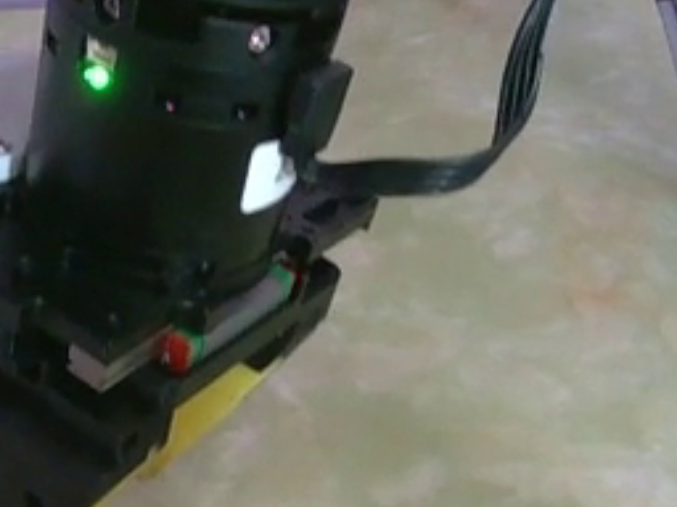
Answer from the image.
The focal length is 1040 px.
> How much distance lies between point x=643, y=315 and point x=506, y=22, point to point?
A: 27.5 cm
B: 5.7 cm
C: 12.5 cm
A
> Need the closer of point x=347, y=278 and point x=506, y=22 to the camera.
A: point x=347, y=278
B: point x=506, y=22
A
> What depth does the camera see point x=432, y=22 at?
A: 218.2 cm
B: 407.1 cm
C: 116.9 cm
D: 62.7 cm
D
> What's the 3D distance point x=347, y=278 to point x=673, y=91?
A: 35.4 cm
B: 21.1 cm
B
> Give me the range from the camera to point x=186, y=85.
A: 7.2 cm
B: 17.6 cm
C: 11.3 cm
B
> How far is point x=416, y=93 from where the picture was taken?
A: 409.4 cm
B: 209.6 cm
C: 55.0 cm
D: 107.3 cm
C
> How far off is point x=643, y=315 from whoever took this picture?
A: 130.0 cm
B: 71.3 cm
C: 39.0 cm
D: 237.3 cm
C
